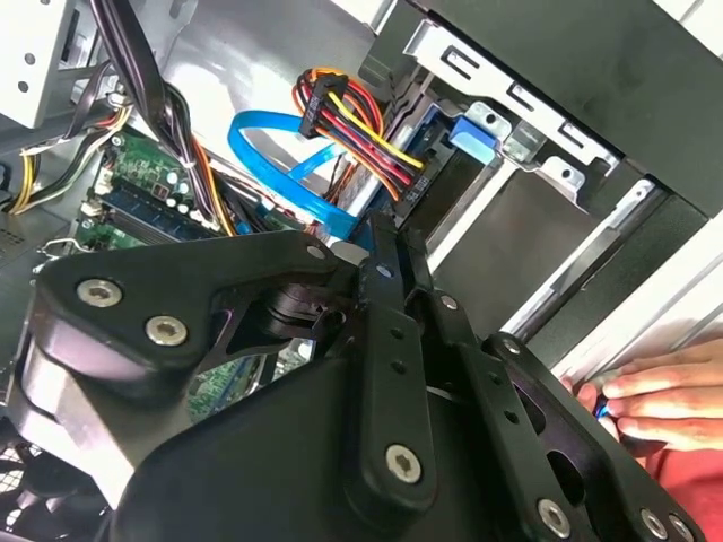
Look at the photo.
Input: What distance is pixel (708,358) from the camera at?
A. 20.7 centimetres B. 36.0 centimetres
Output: B. 36.0 centimetres
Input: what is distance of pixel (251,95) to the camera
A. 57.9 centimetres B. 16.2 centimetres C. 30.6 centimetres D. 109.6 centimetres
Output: C. 30.6 centimetres
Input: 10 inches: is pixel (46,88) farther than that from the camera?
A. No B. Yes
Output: A. No
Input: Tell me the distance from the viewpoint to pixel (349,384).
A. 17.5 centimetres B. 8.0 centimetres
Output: B. 8.0 centimetres
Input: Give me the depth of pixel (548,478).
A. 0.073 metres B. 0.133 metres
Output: A. 0.073 metres
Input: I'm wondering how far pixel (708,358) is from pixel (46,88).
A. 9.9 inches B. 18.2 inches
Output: B. 18.2 inches
